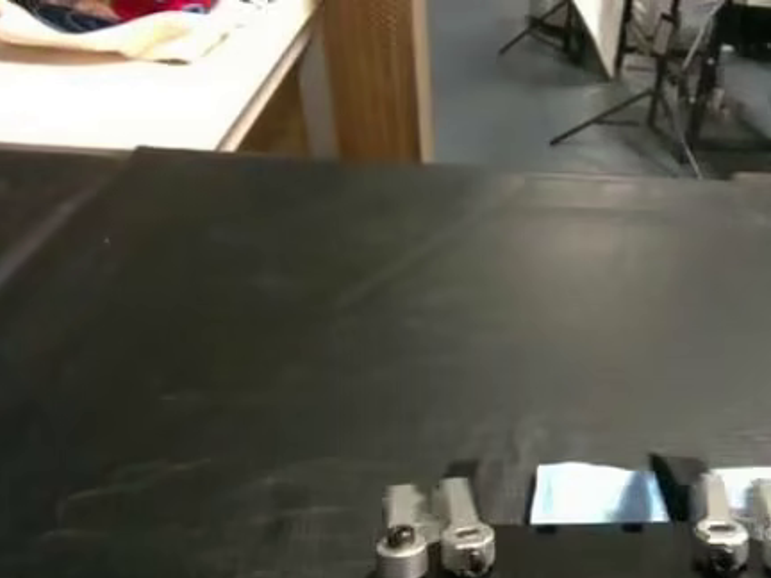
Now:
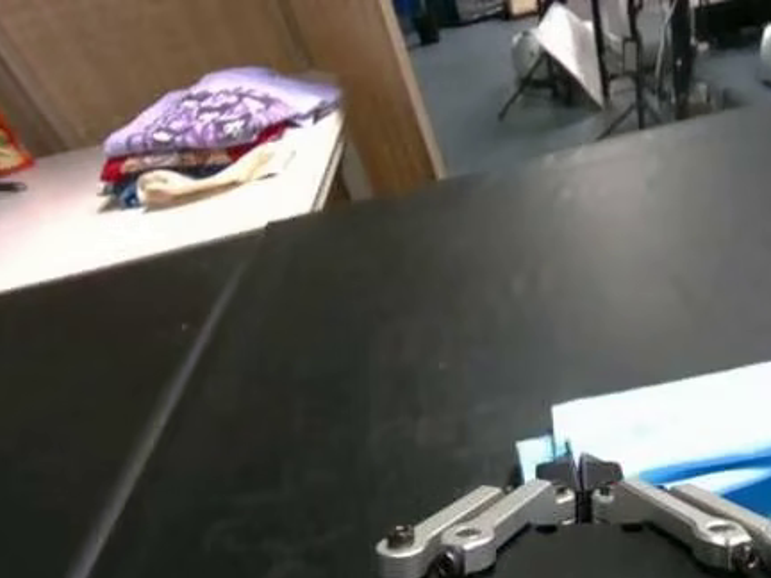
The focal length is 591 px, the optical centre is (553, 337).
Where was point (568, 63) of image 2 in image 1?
[589, 18]
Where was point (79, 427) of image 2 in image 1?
out of view
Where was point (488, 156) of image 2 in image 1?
[477, 93]
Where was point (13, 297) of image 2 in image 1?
out of view
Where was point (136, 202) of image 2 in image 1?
out of view
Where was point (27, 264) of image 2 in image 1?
out of view
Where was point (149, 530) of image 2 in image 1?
out of view
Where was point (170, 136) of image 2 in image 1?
out of view
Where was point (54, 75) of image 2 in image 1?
out of view
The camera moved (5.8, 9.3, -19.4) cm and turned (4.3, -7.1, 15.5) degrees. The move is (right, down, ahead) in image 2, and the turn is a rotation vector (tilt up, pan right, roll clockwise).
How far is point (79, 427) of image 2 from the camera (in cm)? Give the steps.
In image 1: out of view, so can't triangulate
Depth by eye ≈ 39.2 cm
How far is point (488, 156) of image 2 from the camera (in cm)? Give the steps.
In image 1: (477, 93)
Lens distortion: small
Without the rotation = (477, 93) rotated by (-4.3, 7.1, -15.5) degrees = (497, 164)
Shift in x = 497 − 488 = 9 px, too small to triangulate
Depth by eye ≈ 280.9 cm
